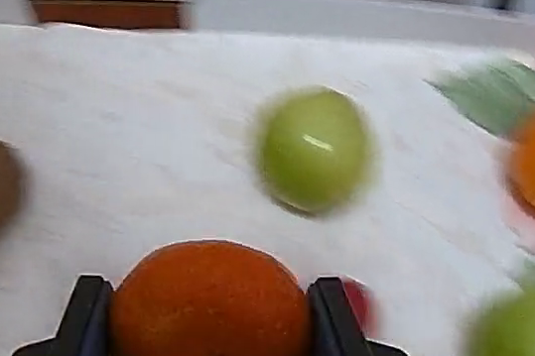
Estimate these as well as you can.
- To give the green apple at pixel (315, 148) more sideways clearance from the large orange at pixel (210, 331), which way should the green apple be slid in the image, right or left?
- Right
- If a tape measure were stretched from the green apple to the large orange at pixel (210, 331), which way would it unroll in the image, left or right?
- Left
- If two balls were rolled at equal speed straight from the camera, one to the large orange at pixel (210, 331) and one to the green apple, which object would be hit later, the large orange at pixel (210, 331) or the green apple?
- The green apple
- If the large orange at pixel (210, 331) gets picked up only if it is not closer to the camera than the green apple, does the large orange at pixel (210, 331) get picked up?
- No
